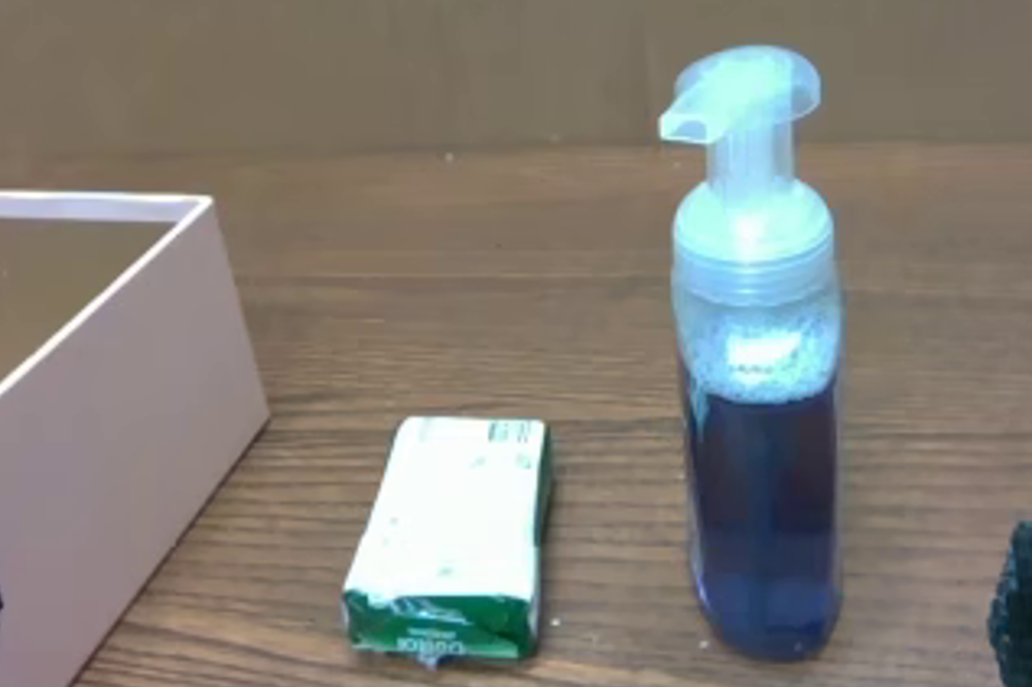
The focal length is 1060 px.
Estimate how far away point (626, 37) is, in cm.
61.4
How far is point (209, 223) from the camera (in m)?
0.40
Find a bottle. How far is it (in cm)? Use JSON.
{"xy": [753, 275], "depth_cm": 25.6}
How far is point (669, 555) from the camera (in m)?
0.35
